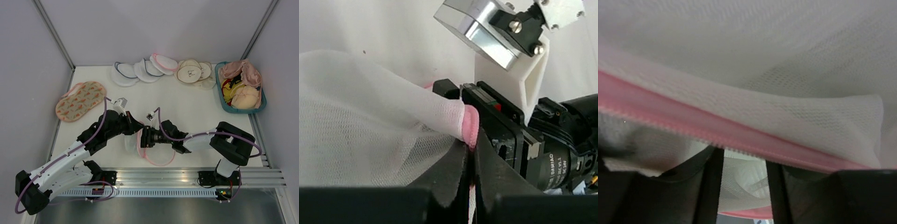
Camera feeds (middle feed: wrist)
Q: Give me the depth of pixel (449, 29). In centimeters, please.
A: I'd estimate 16.3cm.
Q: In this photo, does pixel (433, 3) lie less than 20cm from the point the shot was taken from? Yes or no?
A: no
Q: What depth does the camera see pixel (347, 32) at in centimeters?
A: 29.6cm.
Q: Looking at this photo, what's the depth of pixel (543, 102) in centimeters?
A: Estimated at 21.2cm.
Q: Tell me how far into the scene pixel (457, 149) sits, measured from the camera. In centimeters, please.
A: 11.6cm or so.
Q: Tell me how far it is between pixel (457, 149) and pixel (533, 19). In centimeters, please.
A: approx 7.2cm
